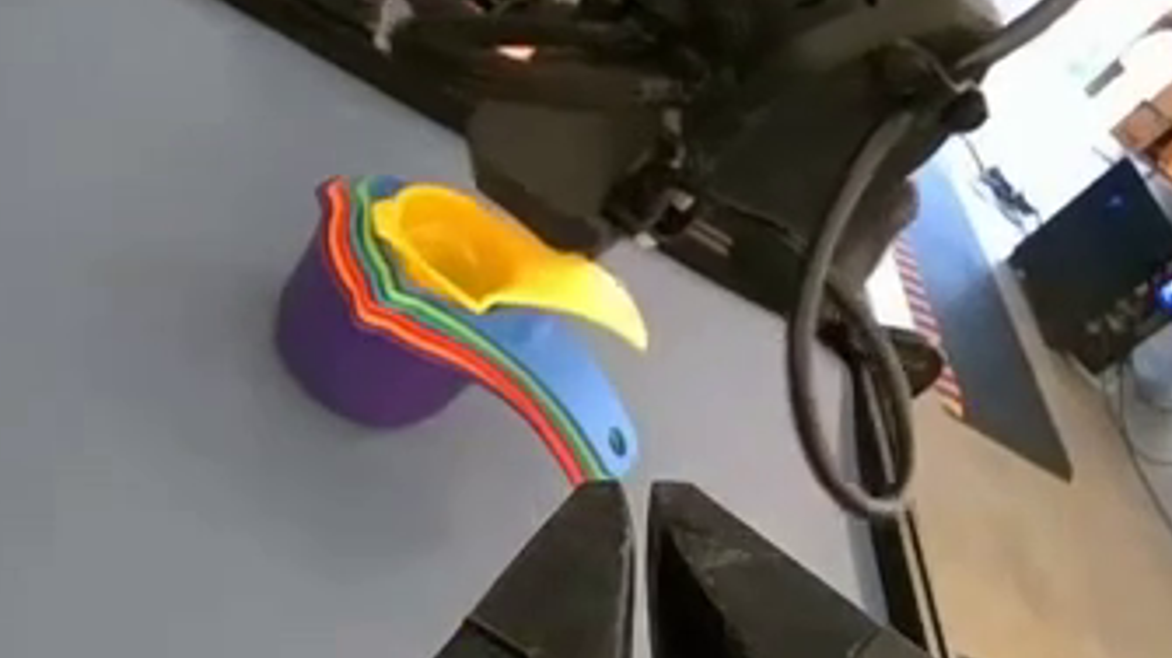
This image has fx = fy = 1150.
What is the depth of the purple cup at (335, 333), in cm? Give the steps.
Actual span ~ 7.0 cm
Opposite edges: (287, 285), (420, 419)
Span in pixels = sqrt((420 - 287)**2 + (419 - 285)**2) = 189 px
Distance = focal length * actual span / span in pixels = 1150 * 7.0 / 189 = 42.6 cm
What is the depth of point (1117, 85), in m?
4.906
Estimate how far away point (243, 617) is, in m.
0.351
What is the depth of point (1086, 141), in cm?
462.9
